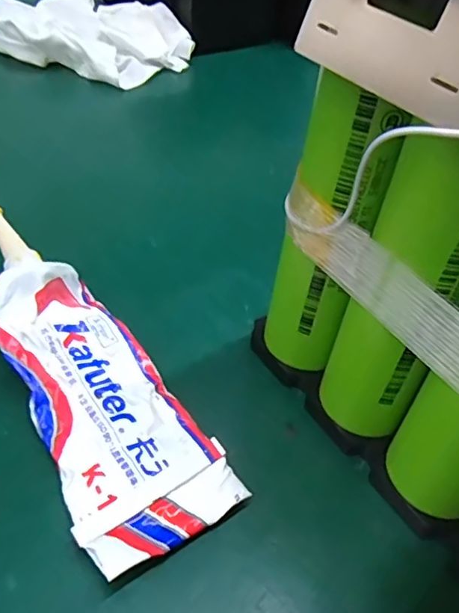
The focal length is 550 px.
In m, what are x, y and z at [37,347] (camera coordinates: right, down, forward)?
(-0.068, 0.015, 0.197)

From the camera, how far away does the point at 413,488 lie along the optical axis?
177 mm

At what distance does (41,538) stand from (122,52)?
349mm

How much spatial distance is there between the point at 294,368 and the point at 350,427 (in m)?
0.03

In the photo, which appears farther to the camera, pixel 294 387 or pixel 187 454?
pixel 294 387

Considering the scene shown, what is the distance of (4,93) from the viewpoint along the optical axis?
0.39 m

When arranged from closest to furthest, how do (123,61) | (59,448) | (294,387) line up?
(59,448) → (294,387) → (123,61)

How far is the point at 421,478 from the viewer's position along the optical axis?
17.9 centimetres

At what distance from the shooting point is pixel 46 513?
0.547 ft

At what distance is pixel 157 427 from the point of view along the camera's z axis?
186 millimetres

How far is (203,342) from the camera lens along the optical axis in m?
0.22

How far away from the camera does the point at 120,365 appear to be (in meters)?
0.20

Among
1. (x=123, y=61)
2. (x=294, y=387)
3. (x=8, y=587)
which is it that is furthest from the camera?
(x=123, y=61)

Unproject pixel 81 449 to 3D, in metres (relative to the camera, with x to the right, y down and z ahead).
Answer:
(-0.047, 0.045, 0.177)

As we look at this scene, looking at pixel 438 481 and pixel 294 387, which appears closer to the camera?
pixel 438 481

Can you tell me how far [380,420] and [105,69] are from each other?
31.2cm

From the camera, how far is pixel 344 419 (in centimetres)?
19.3

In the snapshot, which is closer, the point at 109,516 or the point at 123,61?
the point at 109,516

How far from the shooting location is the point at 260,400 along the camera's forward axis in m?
0.20

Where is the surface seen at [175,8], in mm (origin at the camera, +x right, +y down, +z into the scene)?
(-42, -234, 439)

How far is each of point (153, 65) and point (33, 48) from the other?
0.273 ft

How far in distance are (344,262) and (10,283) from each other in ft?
0.39

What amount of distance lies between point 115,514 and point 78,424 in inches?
1.35
